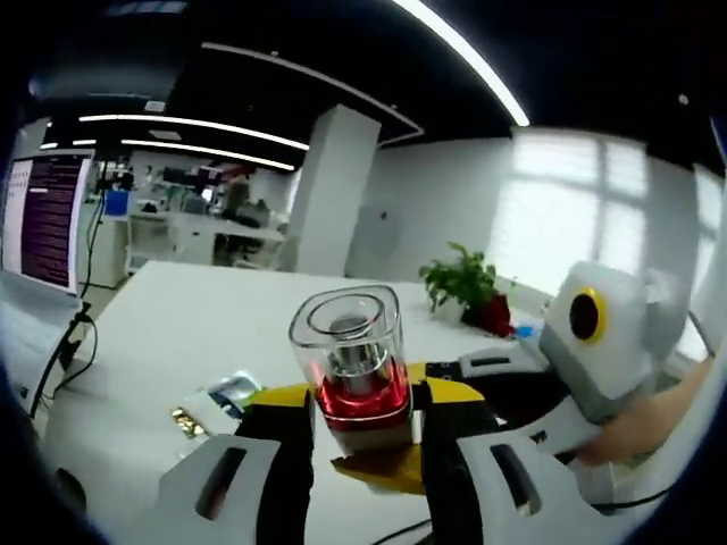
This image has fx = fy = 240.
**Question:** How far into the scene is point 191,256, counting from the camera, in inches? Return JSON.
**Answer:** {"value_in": 73.0}

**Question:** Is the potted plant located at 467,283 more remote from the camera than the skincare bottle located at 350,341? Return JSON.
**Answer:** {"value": true}

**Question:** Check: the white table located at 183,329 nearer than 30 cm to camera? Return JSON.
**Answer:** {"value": false}

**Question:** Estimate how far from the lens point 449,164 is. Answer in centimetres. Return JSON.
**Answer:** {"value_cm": 290.8}

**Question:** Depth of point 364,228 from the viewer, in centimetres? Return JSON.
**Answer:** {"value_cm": 418.6}

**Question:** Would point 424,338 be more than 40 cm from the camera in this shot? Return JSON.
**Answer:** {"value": true}

